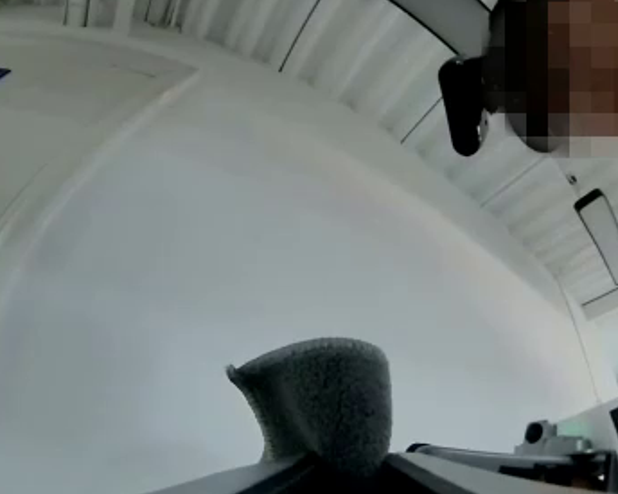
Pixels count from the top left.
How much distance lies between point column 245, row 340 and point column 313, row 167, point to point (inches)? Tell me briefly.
The distance separating point column 245, row 340 and point column 313, row 167 is roughly 23.6 inches.
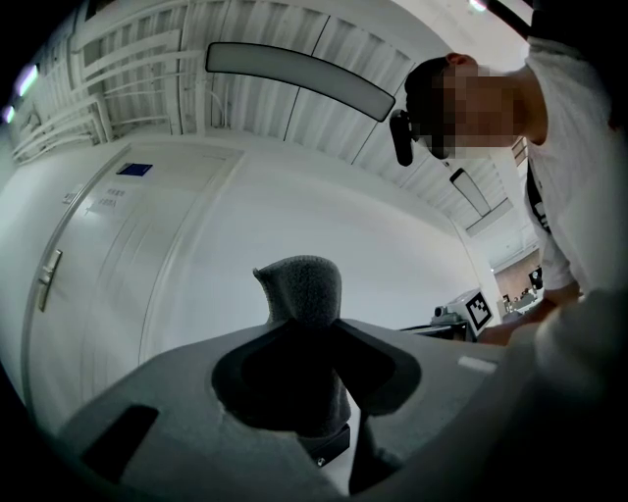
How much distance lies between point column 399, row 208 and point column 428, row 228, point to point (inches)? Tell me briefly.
The distance separating point column 399, row 208 and point column 428, row 228 is roughly 17.0 inches.
